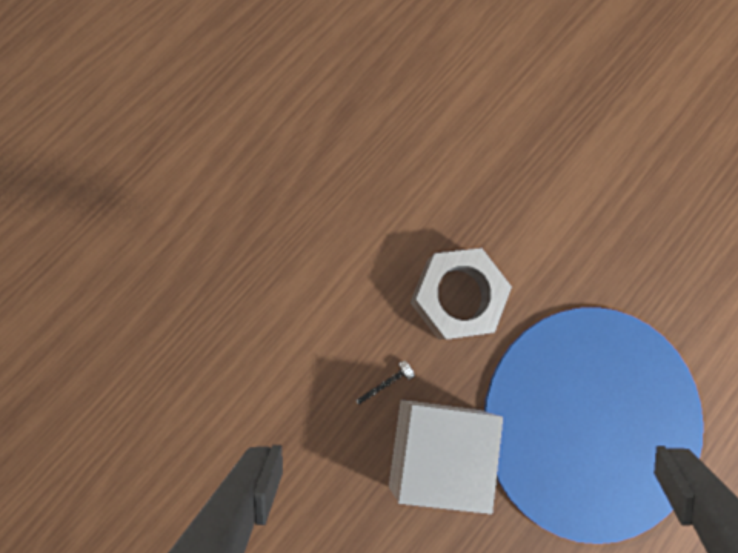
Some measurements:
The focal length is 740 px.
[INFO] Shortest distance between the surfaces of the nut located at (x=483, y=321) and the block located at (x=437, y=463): 1.0 inches
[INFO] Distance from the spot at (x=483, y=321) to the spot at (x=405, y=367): 1.4 inches
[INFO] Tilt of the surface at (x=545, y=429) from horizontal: 0°
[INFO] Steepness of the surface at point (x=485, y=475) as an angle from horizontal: 0°
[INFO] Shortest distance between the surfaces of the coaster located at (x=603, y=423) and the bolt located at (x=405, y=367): 1.2 inches
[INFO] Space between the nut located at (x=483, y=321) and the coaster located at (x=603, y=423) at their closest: 0.4 inches
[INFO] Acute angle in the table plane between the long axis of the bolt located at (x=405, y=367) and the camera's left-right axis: 32°
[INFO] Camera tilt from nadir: 8°
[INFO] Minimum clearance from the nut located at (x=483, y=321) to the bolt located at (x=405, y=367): 0.6 inches
